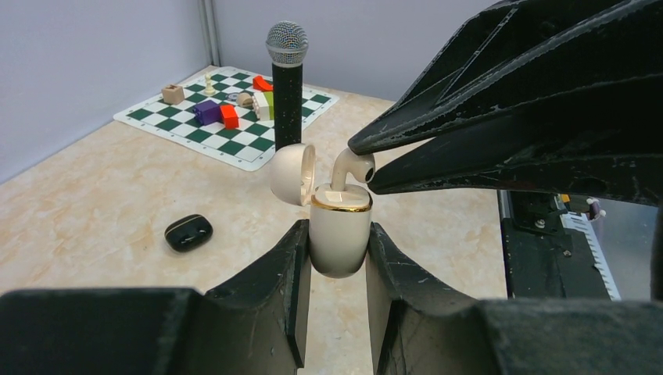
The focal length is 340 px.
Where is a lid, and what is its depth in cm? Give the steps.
Pixel: (293, 162)
Edge pixels: (292, 144), (292, 204)
Apparent size = 204 - 144 = 60 px
Real size ≈ 2.0 cm
Distance from the camera = focal length * real size / apparent size = 340 * 2.0 / 60 = 11.3 cm
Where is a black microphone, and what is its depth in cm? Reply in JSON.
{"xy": [286, 43], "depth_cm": 39.4}
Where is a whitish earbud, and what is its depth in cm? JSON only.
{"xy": [353, 164], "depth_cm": 13.8}
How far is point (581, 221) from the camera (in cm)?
50.9
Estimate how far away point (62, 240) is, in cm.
41.5
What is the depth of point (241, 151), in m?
0.59
